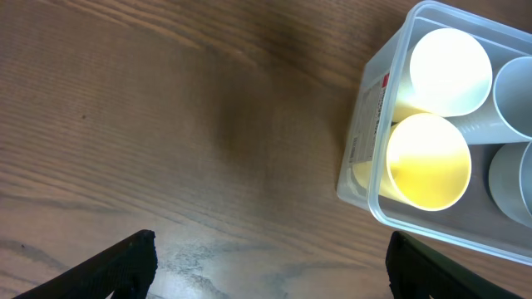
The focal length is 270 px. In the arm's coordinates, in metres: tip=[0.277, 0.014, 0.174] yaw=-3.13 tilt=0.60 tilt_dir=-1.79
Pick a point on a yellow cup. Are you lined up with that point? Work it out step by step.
Yellow cup: pixel (427, 171)
Where the gripper would land if lowered straight down: (239, 204)
Error right in the picture ≈ 0.173 m
Error up in the picture ≈ 0.034 m
Picture right, in the arm's axes = (cos(yaw), sin(yaw)) = (cos(-3.13), sin(-3.13)) = (-1.000, -0.012)
Picture up, in the arm's axes = (-sin(yaw), cos(yaw)) = (0.012, -1.000)
Move = error right × picture right + error up × picture up = 0.173 × (-1.000, -0.012) + 0.034 × (0.012, -1.000) = (-0.173, -0.036) m
New position = tip + move = (0.277, 0.014) + (-0.173, -0.036) = (0.104, -0.022) m
Distance to move = √((-0.173)² + (-0.036)²) = 0.177 m
Lined up (within 0.02 m)? 0.177 ≥ 0.02, so no
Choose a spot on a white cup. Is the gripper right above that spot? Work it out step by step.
White cup: pixel (447, 74)
Where the gripper would land if lowered straight down: (239, 204)
Error right in the picture ≈ 0.168 m
Error up in the picture ≈ 0.114 m
Picture right, in the arm's axes = (cos(yaw), sin(yaw)) = (cos(-3.13), sin(-3.13)) = (-1.000, -0.012)
Picture up, in the arm's axes = (-sin(yaw), cos(yaw)) = (0.012, -1.000)
Move = error right × picture right + error up × picture up = 0.168 × (-1.000, -0.012) + 0.114 × (0.012, -1.000) = (-0.167, -0.116) m
New position = tip + move = (0.277, 0.014) + (-0.167, -0.116) = (0.110, -0.102) m
Distance to move = √((-0.167)² + (-0.116)²) = 0.203 m
Lined up (within 0.02 m)? 0.203 ≥ 0.02, so no
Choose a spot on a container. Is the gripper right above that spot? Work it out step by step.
Container: pixel (471, 224)
Where the gripper would land if lowered straight down: (239, 204)
Error right in the picture ≈ 0.267 m
Error up in the picture ≈ -0.025 m
Picture right, in the arm's axes = (cos(yaw), sin(yaw)) = (cos(-3.13), sin(-3.13)) = (-1.000, -0.012)
Picture up, in the arm's axes = (-sin(yaw), cos(yaw)) = (0.012, -1.000)
Move = error right × picture right + error up × picture up = 0.267 × (-1.000, -0.012) + (-0.025) × (0.012, -1.000) = (-0.267, 0.022) m
New position = tip + move = (0.277, 0.014) + (-0.267, 0.022) = (0.010, 0.036) m
Distance to move = √((-0.267)² + 0.022²) = 0.268 m
Lined up (within 0.02 m)? 0.268 ≥ 0.02, so no
